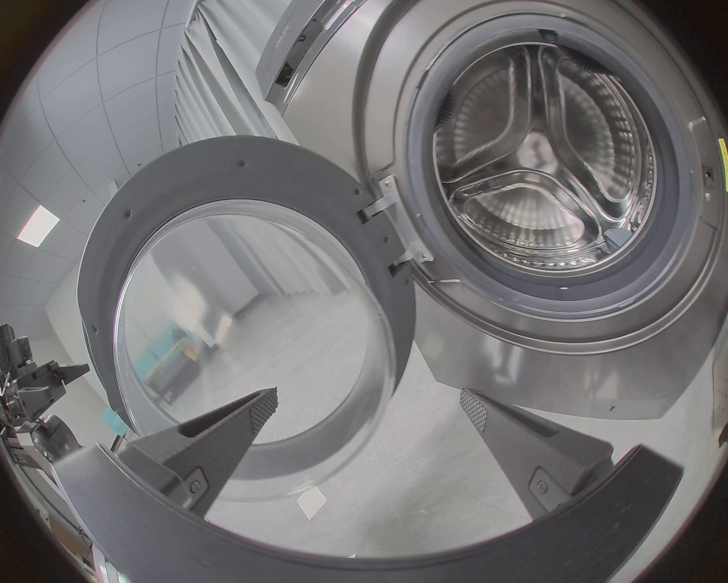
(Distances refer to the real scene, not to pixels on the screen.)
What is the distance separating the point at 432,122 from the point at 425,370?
0.624 meters

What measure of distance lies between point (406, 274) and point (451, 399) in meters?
0.415

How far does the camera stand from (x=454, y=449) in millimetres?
354

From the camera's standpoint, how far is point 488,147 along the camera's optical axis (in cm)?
32.3

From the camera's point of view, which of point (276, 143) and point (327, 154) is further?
point (327, 154)

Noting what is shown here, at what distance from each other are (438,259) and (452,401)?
0.414 meters

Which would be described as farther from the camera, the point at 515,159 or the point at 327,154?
the point at 515,159

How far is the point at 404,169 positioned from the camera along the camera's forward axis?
21.1cm

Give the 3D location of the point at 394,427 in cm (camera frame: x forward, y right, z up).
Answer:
(48.2, 8.3, -38.0)

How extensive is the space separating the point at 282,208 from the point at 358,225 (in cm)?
8.6

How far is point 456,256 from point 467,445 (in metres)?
0.424

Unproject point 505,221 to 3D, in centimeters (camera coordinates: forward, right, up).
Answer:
(38.6, 33.0, 16.3)

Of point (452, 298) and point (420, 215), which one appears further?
point (452, 298)

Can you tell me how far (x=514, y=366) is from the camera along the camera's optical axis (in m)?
0.279

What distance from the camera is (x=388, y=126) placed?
186mm

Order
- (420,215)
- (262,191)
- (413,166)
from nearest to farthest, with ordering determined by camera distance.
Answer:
1. (262,191)
2. (413,166)
3. (420,215)

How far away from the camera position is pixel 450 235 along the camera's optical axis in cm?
24.3

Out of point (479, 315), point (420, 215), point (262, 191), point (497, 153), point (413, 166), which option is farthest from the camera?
point (497, 153)

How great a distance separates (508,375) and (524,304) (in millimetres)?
182

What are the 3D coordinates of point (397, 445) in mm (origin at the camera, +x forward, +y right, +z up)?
(432, 87, -402)

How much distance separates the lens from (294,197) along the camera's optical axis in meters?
0.178

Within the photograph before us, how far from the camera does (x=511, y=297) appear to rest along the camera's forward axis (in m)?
0.222

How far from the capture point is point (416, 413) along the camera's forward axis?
488mm
